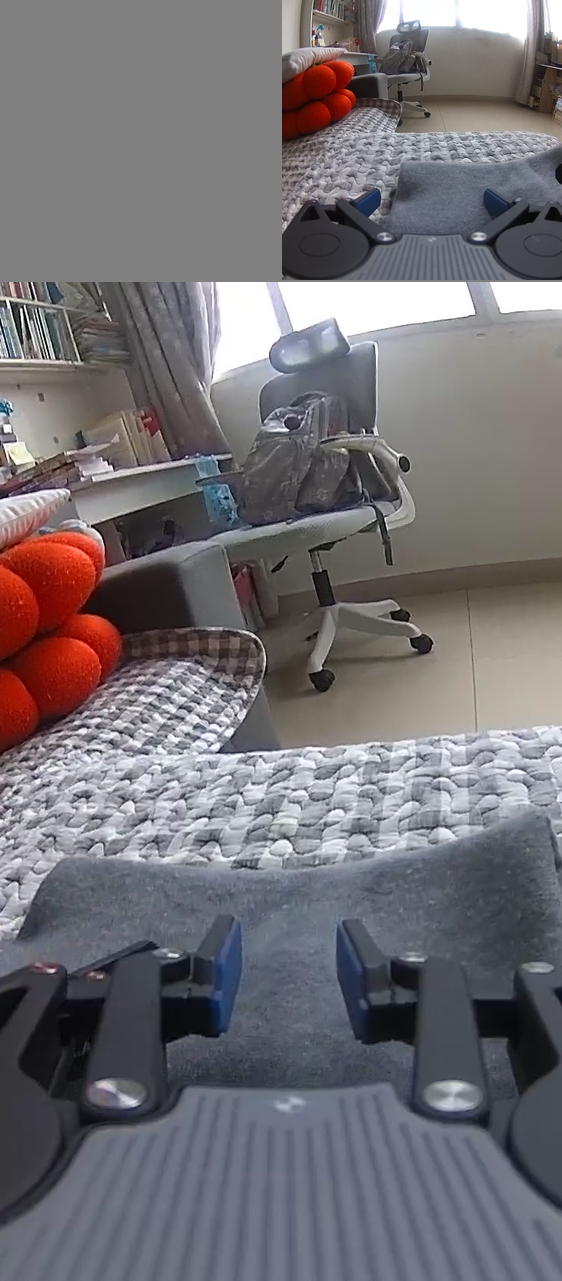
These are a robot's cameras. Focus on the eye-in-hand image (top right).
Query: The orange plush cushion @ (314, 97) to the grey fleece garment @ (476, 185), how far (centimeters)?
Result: 56.2 cm.
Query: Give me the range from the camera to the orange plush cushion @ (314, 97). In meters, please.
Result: 0.457 m.
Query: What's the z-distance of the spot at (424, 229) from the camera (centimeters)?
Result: 11.1 cm.
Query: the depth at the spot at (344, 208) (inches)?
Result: 3.1 in.
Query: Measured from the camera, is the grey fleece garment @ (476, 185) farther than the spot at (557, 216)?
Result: Yes.
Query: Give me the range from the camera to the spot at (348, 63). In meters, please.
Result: 0.599 m.
